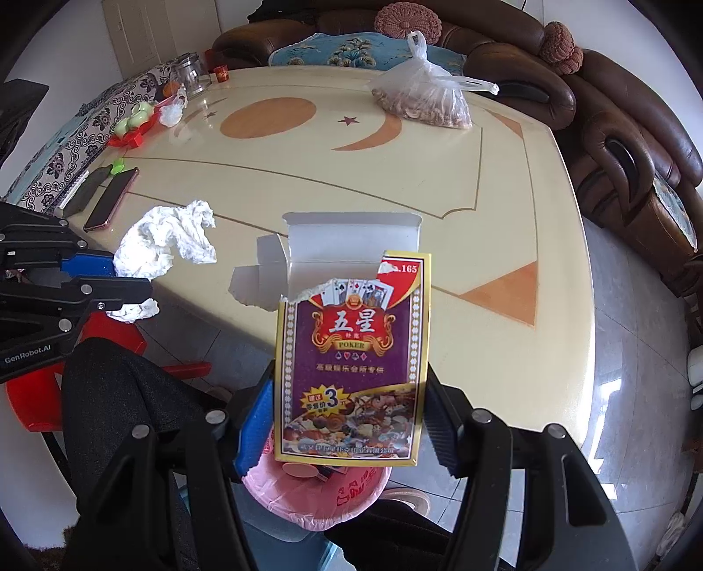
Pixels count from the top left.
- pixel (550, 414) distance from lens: 20.6 cm
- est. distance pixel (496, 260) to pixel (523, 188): 18.6 cm
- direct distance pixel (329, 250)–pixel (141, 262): 11.5 cm
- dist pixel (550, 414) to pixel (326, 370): 26.6 cm
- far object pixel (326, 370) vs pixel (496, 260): pixel (496, 260)
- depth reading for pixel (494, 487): 4.4 cm
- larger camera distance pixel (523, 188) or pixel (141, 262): pixel (523, 188)
